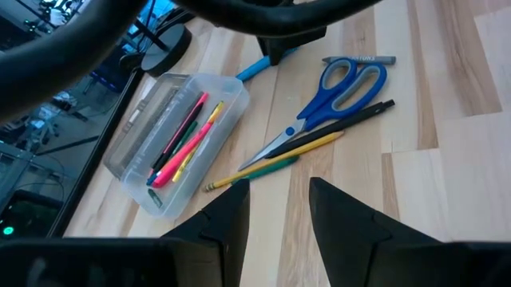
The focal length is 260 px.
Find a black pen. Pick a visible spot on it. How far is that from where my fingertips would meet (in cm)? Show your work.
Where the fingertips would meet: at (281, 191), depth ≈ 11.0 cm
Black pen: at (377, 108), depth ≈ 24.8 cm
Ahead = object depth - fingertip depth = 24.8 - 11.0 = 13.8 cm
Right of the fingertips ≈ 10.5 cm
Down from the fingertips ≈ -5.5 cm
Straight-line distance = √(ahead² + right² + down²) = √(13.8² + 10.5² + (-5.5)²) = 18.2 cm
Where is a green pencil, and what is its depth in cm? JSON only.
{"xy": [184, 139], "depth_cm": 41.0}
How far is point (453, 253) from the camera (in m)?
0.037
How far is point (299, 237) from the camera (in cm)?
23.9
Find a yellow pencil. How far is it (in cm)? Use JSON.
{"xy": [327, 139], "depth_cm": 26.7}
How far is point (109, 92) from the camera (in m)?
3.407
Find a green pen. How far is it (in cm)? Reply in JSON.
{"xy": [288, 162], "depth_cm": 28.3}
